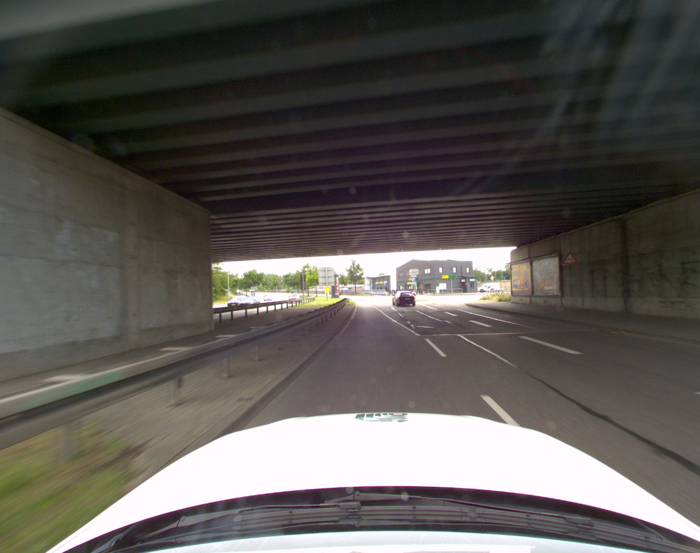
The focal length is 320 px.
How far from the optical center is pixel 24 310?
638 cm

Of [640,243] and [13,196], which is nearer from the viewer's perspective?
[13,196]

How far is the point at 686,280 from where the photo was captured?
1125 cm

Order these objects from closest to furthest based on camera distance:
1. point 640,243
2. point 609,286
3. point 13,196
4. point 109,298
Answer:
point 13,196 → point 109,298 → point 640,243 → point 609,286

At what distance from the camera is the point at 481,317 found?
56.8 ft

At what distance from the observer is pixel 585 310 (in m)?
16.5

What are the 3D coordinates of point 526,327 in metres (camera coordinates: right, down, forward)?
(7.27, 2.06, 12.38)

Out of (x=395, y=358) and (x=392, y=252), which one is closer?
(x=395, y=358)

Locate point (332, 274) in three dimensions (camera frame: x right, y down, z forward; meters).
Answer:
(-2.59, -0.29, 51.97)

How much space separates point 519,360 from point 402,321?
10063 millimetres

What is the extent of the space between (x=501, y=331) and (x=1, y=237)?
13085 millimetres

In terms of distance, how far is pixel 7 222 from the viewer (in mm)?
6218

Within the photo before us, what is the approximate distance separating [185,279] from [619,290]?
19183mm

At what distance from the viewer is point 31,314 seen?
6.46 metres

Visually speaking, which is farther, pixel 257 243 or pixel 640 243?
pixel 257 243

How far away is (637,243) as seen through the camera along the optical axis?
1362 cm

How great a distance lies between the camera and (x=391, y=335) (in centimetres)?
1128

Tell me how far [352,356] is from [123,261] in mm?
6347

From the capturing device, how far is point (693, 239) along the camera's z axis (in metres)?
11.0

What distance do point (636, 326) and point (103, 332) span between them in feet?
53.0

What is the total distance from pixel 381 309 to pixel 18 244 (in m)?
21.7

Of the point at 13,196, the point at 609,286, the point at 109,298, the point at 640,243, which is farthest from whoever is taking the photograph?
the point at 609,286

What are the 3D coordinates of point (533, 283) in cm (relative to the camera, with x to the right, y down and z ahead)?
(1417, 50, 2337)
